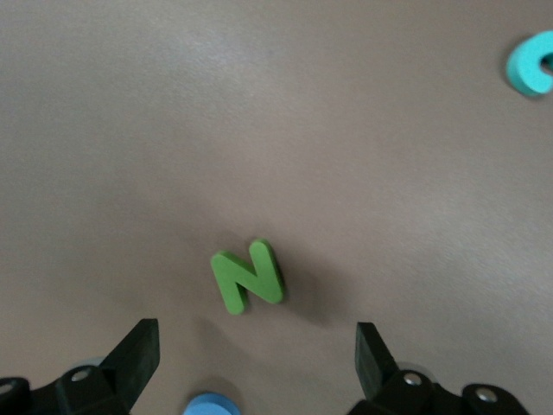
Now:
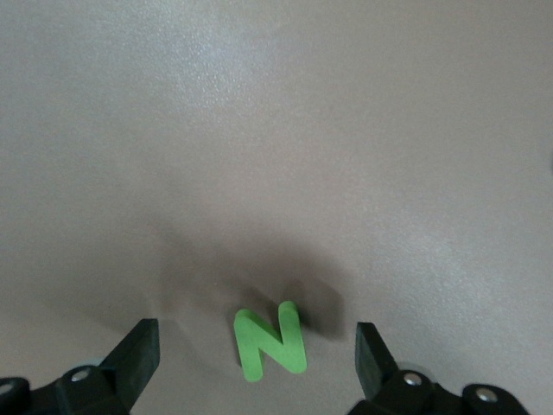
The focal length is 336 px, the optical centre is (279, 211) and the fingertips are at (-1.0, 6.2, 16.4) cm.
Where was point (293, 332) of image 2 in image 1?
[265, 263]
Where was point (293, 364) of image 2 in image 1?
[269, 294]
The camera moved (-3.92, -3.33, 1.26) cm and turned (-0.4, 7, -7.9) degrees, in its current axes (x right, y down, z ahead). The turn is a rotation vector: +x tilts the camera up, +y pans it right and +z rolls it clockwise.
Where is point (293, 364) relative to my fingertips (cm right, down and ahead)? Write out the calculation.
Match in image 1: (269, 294)
Lens distortion: small
With the camera's turn undone = (269, 294) rotated by (0.4, -7, 7.9) degrees = (216, 288)
Shift in x = 216 - 293 = -77 px
Pixels from centre = 216 - 279 = -63 px
Depth = (focal length * move right - pixels from centre * move ahead) / shift = (336 * (-3.92) - (-63) * 1.26) / (-77) = (-1317.12 - (-79.38)) / (-77) = -1237.74 / (-77) = 16.1 cm
Right of the camera = (x - centre x) * depth / focal length = (293 - 279) * 16.1 / 336 = 0.7 cm
Down from the camera = (y - centre y) * depth / focal length = (364 - 211) * 16.1 / 336 = 7.3 cm
Offset = (right, down, depth) - fingertips = (0.7, 7.3, 16.1) - (-1.0, 6.2, 16.4) = (1.7, 1.1, -0.3) cm
Would the fingertips close on that exact spot? maybe
